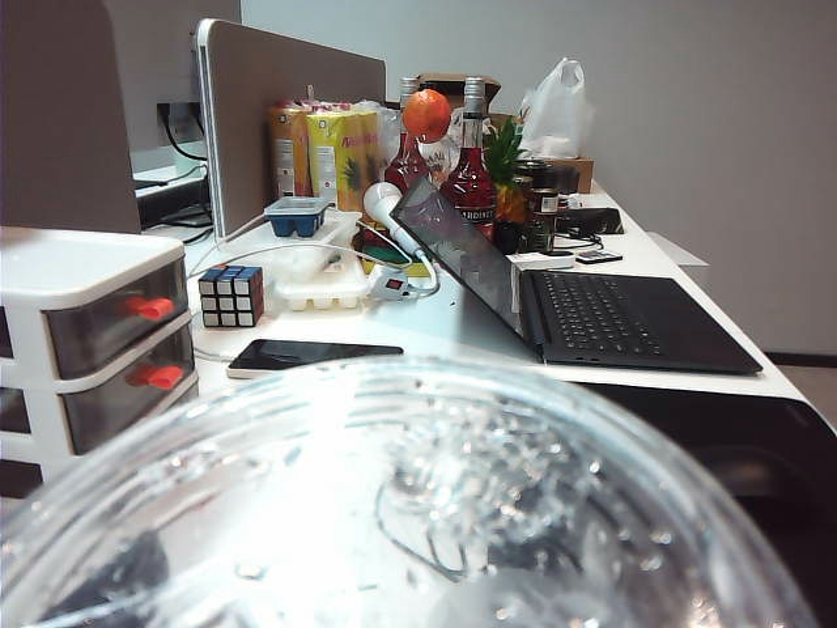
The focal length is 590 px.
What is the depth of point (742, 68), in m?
1.710
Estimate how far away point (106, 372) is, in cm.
35.0
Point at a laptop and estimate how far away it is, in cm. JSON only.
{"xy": [585, 319], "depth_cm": 70.5}
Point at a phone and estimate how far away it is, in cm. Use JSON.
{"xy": [266, 356], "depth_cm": 59.6}
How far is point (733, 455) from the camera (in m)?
0.411
